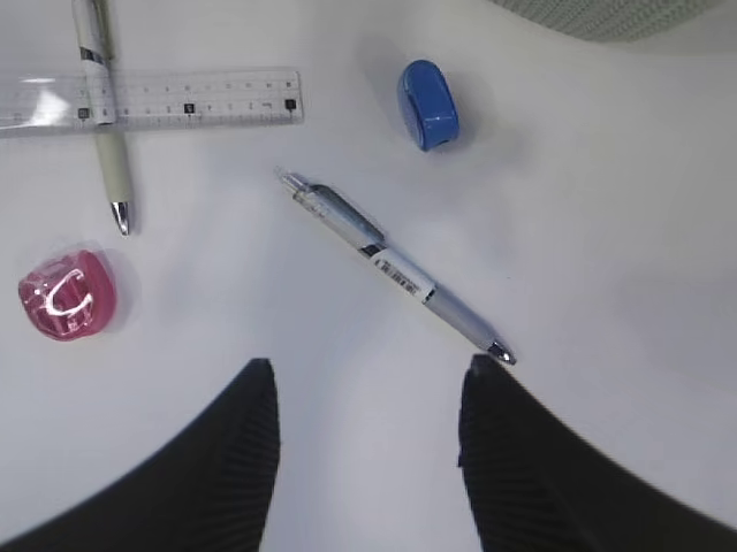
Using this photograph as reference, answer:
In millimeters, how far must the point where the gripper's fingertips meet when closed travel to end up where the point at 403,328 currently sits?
170

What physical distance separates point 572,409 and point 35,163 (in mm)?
302

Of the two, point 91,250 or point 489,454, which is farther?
point 91,250

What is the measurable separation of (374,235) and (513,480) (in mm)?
204

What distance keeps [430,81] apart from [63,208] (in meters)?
0.194

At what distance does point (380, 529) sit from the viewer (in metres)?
0.289

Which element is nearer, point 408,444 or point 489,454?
point 489,454

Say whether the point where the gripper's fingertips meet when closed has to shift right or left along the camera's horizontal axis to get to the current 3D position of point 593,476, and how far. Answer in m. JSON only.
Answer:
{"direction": "right", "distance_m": 0.030}

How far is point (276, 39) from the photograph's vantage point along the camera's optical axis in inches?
11.56

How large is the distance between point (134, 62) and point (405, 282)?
0.588ft

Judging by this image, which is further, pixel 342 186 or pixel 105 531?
pixel 342 186

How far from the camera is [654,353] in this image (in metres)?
0.291

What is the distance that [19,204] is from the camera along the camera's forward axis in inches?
11.42

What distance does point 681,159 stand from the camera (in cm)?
29.3

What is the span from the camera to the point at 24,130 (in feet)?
0.954

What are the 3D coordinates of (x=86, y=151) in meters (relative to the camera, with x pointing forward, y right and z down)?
(0.291, -0.145, -0.053)

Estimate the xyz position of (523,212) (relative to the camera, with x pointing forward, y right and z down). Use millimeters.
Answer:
(292, 79, -22)

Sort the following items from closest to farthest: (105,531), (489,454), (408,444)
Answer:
1. (105,531)
2. (489,454)
3. (408,444)

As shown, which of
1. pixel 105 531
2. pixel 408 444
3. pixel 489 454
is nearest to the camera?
pixel 105 531

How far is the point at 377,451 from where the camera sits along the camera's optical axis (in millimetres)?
290

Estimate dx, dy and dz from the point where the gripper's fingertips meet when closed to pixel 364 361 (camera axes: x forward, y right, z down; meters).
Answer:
(0.169, -0.002, 0.030)

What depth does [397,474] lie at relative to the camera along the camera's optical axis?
0.950 ft

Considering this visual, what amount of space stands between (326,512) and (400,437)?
5.3cm

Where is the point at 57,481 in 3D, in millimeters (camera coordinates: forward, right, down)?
(288, -159, 115)

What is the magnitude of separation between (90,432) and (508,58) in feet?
0.943

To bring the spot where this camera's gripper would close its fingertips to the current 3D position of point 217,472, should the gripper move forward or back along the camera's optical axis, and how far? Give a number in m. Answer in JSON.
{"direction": "back", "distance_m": 0.045}

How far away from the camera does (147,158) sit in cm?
29.1
